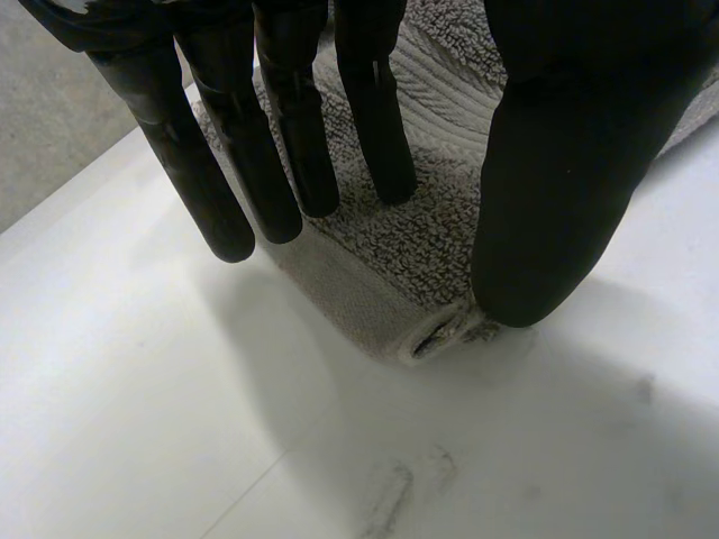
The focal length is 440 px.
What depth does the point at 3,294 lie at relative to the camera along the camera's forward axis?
404 millimetres

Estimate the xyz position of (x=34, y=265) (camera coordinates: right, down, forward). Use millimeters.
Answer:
(-312, -7, 417)

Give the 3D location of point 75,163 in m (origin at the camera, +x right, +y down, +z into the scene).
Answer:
(-0.337, -0.130, 0.518)

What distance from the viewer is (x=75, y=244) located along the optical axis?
1.355ft

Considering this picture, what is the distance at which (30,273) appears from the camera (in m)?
0.410

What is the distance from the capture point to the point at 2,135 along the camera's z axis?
476mm

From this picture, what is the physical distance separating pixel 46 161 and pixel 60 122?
0.047 metres

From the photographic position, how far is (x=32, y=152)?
1.621ft

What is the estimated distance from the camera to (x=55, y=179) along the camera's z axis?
513 mm

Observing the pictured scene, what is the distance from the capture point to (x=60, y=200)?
1.613 ft

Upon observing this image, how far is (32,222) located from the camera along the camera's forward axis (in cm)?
48.5

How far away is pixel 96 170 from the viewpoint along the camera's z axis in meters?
0.505

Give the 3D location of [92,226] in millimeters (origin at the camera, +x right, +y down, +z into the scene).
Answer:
(-259, -45, 422)
